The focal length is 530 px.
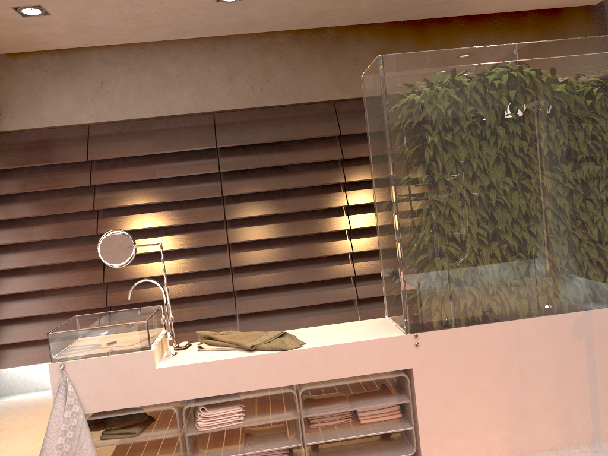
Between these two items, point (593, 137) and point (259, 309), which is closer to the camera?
point (593, 137)

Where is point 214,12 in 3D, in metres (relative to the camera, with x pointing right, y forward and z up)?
(-0.58, 3.41, 1.40)

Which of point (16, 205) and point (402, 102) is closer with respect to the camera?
point (402, 102)

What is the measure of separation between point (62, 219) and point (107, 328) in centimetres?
224

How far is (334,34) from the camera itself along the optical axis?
4.21m

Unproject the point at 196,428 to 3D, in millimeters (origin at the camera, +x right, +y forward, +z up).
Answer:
(-461, 2255, -861)

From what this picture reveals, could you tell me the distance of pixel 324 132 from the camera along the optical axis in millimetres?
4178

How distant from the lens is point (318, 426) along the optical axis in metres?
2.42

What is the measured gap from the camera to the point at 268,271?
13.9 ft

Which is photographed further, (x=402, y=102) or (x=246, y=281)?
(x=246, y=281)

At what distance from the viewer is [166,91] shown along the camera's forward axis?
412 cm

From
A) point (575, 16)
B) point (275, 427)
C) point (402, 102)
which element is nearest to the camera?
point (402, 102)

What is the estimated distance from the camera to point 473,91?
2.26 metres

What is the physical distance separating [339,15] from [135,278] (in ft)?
8.16

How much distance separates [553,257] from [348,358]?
1010 mm

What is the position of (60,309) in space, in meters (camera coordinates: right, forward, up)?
(-1.88, 4.06, -0.62)

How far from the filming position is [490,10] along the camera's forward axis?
401cm

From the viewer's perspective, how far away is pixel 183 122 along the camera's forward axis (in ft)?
13.8

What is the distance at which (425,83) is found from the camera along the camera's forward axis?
2.24 meters

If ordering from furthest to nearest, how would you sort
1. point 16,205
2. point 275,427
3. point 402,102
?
point 16,205, point 275,427, point 402,102

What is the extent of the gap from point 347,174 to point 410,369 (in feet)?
7.12

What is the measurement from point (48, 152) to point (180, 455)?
8.98 ft

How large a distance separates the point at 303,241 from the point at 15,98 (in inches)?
97.4
